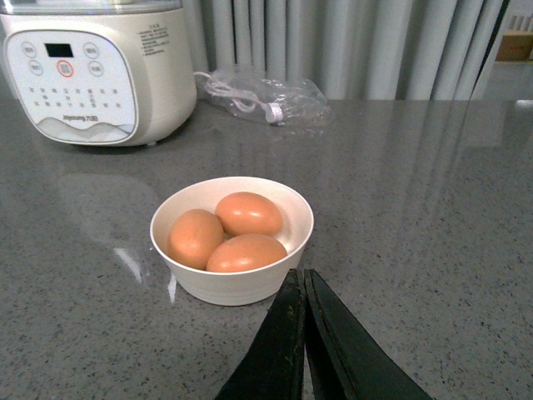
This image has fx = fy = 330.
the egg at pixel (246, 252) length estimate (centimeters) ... 5.1
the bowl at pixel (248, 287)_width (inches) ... 4.3
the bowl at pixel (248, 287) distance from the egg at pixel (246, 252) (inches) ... 0.9
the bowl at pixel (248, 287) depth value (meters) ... 0.212
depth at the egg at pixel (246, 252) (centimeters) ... 21.8
